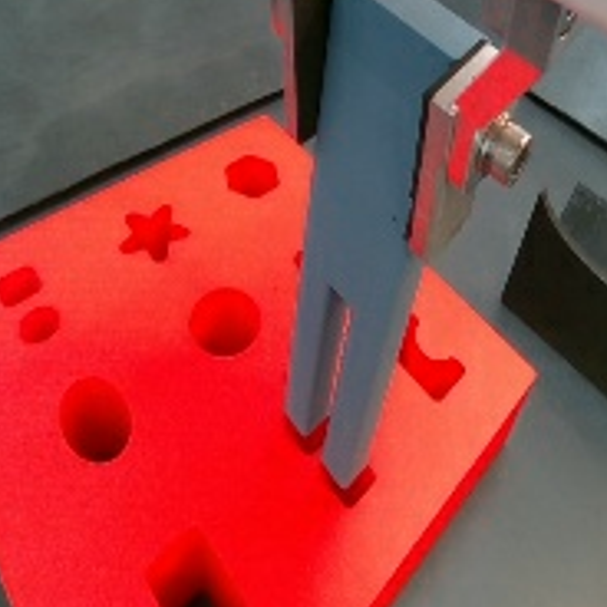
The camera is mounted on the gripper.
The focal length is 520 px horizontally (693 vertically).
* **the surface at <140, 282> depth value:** 27.6 cm
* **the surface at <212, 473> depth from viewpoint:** 22.3 cm
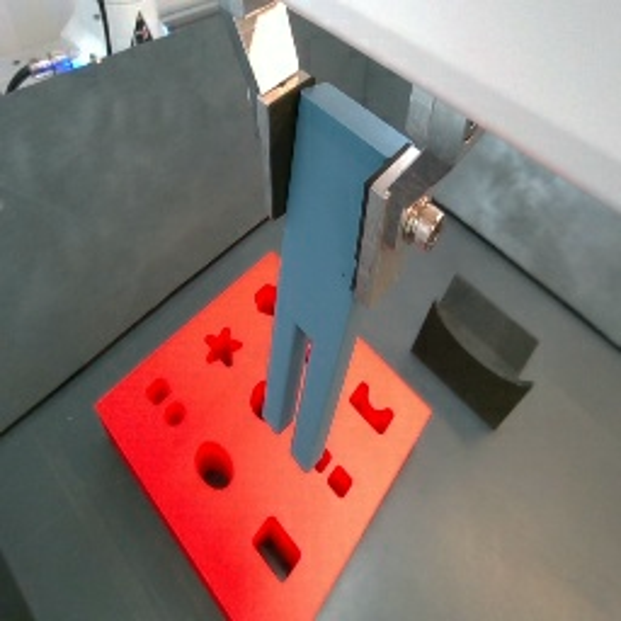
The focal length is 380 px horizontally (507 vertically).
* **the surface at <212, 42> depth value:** 49.2 cm
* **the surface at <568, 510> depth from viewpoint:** 40.6 cm
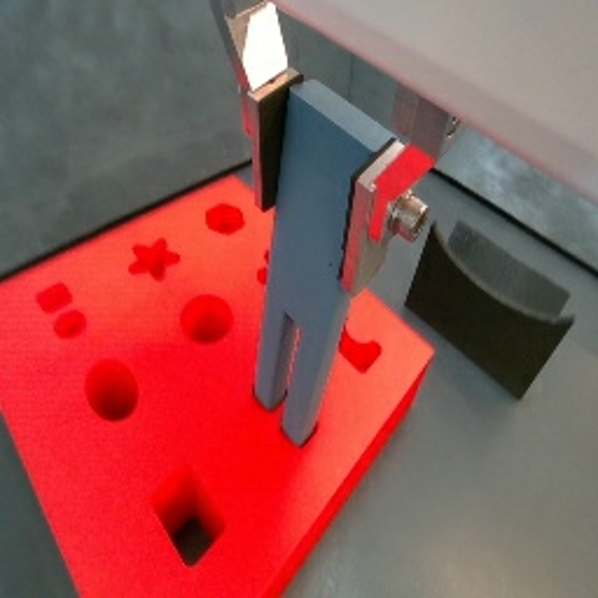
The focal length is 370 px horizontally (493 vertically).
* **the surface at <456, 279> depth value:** 31.9 cm
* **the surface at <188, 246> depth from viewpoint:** 29.6 cm
